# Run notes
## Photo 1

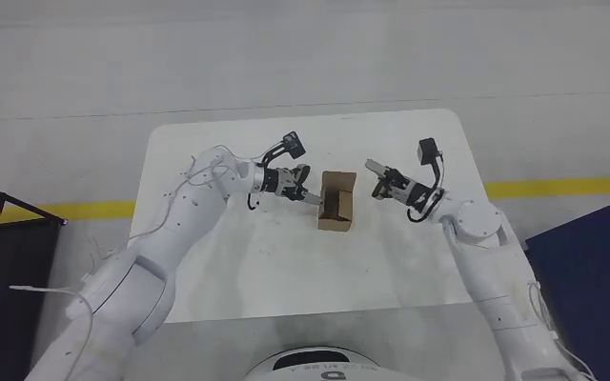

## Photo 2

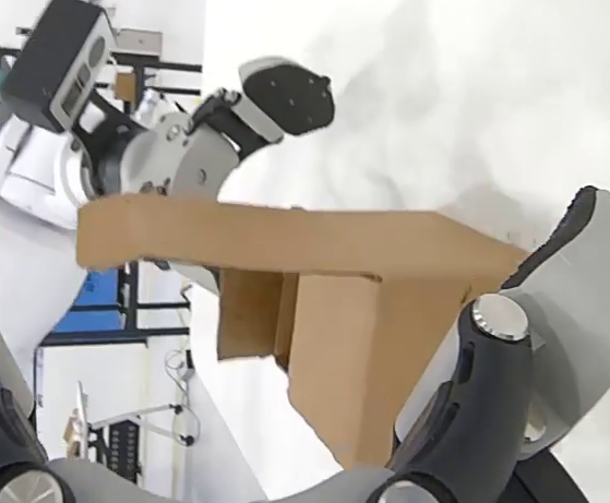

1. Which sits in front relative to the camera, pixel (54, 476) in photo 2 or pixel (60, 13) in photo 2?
pixel (54, 476) in photo 2
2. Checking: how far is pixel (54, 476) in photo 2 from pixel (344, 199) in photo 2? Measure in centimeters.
32.4
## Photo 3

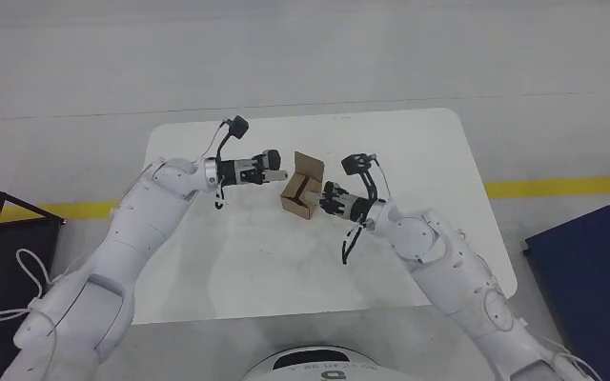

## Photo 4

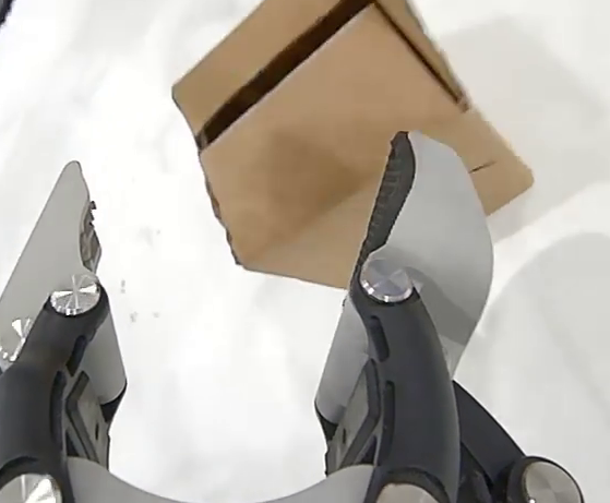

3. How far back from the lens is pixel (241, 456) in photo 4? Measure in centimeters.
25.9
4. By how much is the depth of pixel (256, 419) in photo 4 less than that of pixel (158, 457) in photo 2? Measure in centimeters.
312.2
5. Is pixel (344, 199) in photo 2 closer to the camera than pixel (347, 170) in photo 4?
No
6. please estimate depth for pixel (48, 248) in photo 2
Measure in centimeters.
39.2
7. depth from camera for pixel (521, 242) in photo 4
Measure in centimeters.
20.2
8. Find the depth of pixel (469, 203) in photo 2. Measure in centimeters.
26.1
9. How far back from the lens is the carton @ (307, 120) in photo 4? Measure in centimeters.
14.5
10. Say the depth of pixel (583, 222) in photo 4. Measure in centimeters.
19.1
